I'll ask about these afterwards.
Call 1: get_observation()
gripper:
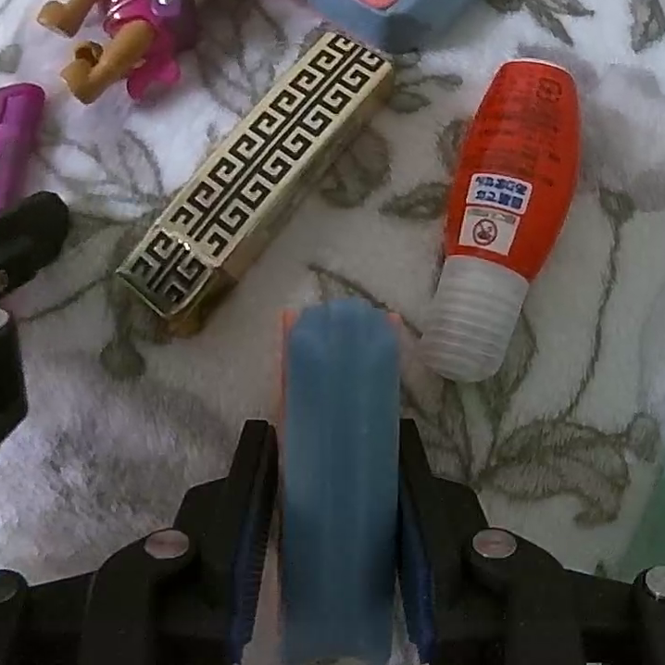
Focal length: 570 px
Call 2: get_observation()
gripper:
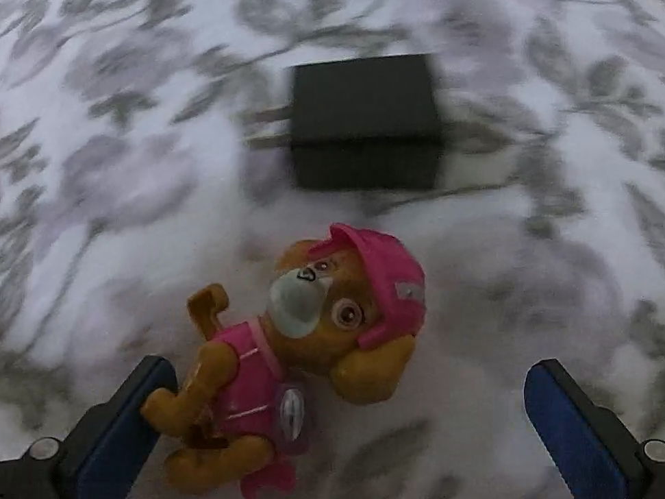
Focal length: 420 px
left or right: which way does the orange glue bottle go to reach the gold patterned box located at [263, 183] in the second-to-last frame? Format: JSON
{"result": "left"}

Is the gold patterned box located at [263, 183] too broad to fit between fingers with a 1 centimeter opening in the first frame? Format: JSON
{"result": true}

